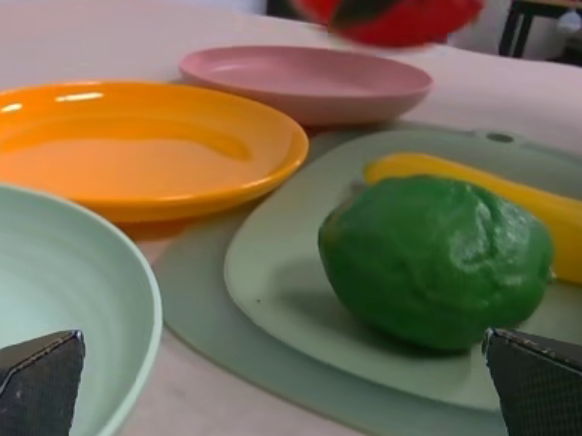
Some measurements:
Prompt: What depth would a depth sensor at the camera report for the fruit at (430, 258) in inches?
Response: Roughly 6.3 in

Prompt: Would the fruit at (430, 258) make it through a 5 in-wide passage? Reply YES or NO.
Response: YES

